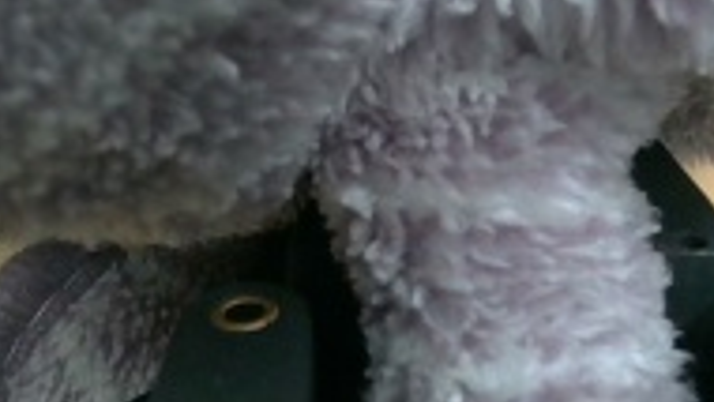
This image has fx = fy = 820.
**Question:** Find the distance between the cloth seen at (509, 309) and the camera. A rough figure will do. If it isn't there, say N/A.
**Answer:** about 0.07 metres

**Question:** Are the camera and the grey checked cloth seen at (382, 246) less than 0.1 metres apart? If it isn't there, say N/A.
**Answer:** N/A

